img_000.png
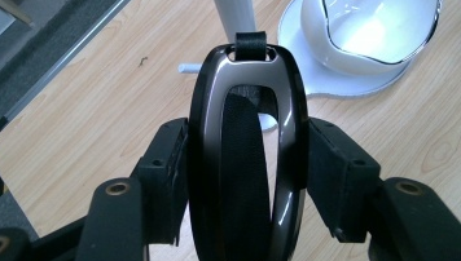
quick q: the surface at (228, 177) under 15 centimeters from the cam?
Yes
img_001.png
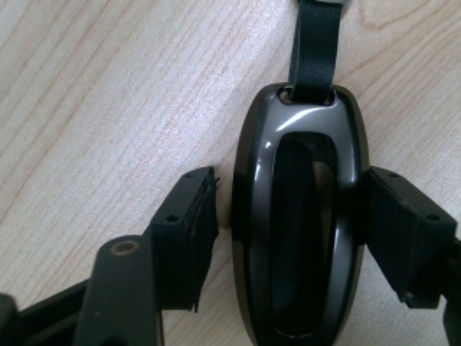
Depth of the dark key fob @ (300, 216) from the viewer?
Approx. 8.7 centimeters
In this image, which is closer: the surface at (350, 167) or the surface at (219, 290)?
The surface at (350, 167)
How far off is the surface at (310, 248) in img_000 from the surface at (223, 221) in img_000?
Approx. 26.9 centimeters
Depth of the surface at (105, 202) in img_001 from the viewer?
Approx. 11.3 centimeters
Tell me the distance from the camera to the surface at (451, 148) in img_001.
Approx. 9.9 centimeters
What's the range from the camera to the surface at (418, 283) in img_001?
Approx. 6.7 centimeters
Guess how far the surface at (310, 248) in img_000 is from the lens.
Approx. 32.7 centimeters
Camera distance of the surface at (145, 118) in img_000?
Approx. 39.1 centimeters
